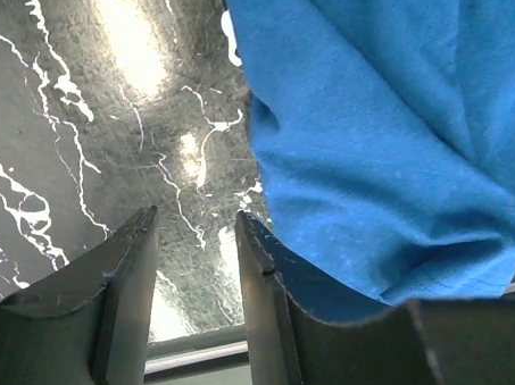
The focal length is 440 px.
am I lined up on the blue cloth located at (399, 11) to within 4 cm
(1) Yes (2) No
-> 2
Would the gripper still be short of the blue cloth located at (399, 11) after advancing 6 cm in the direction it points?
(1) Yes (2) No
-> 1
